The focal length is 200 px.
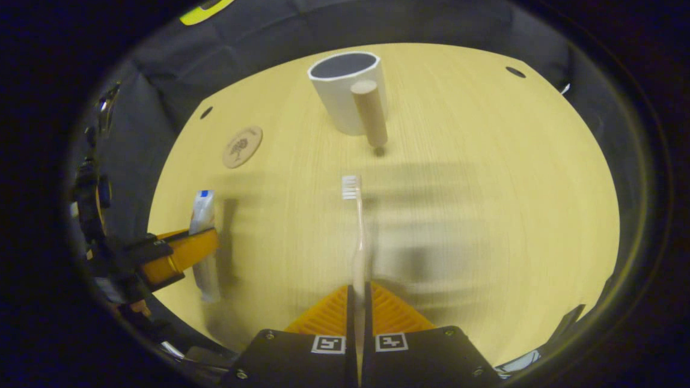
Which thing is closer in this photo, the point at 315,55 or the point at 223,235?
the point at 223,235

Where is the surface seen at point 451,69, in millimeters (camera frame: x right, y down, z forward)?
(215, -301, 277)

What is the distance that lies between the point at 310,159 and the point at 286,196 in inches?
2.55

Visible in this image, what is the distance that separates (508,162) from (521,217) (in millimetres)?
84

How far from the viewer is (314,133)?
0.914 ft

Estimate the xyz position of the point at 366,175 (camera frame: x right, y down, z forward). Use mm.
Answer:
(25, -25, 227)

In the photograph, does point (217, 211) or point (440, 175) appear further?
point (217, 211)

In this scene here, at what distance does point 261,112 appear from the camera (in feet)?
1.152

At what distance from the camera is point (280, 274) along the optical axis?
8.08 inches

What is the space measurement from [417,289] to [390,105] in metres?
0.285

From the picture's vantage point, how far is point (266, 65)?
551 millimetres

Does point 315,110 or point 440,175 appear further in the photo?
point 315,110

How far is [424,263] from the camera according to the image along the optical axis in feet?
0.559

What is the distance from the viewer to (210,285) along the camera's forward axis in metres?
0.183

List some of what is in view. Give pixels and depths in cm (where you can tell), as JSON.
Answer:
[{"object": "toothbrush", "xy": [360, 263]}, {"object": "white cup", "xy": [345, 95], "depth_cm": 19.1}]

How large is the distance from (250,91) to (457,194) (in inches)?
22.28

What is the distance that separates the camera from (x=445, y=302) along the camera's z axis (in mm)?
147

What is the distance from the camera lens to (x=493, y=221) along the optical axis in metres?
0.164
